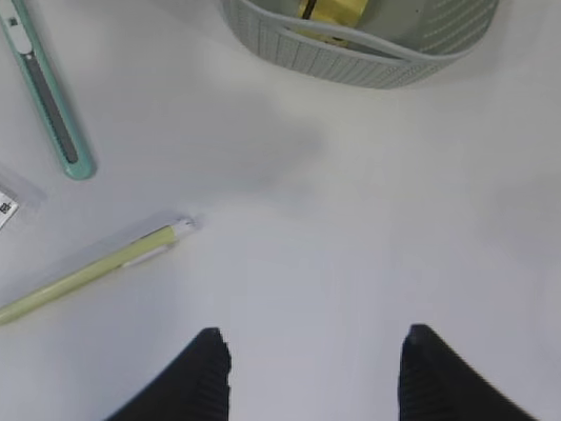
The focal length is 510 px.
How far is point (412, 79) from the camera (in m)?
0.306
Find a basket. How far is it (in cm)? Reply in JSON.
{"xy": [325, 58], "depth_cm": 28.2}
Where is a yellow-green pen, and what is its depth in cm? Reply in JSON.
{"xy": [84, 276], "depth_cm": 30.0}
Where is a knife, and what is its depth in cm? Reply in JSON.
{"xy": [41, 88], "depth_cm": 30.4}
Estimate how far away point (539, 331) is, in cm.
35.9
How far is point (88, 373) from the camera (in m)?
0.309
